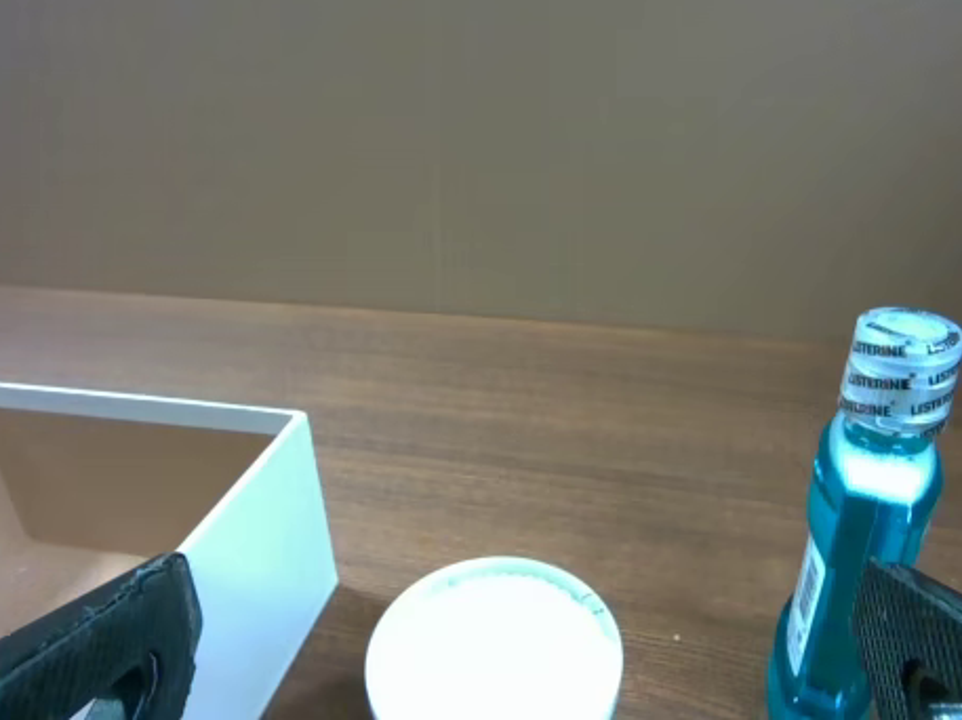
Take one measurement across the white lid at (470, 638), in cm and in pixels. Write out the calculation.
Real size ≈ 8.0 cm
Opposite edges: (371, 638), (619, 638)
Size in the image = 619 - 371 = 248 px
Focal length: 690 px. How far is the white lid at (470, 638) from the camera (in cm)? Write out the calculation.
Depth = focal length · real size / size in the image = 690 · 8.0 / 248 = 22.3 cm
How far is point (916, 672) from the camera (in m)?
0.08
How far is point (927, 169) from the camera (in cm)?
52.4
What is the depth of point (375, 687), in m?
0.20
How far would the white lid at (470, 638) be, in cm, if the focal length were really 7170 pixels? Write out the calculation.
Depth = focal length · real size / size in the image = 7170 · 8.0 / 248 = 231.3 cm
